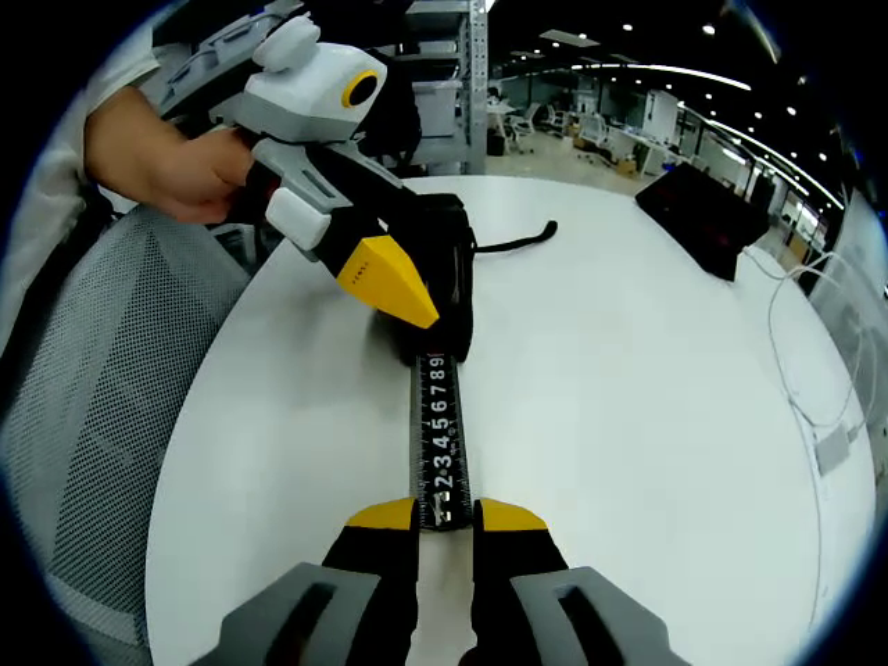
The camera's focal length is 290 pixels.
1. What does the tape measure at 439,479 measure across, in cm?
2.3 centimetres
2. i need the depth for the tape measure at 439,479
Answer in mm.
115 millimetres
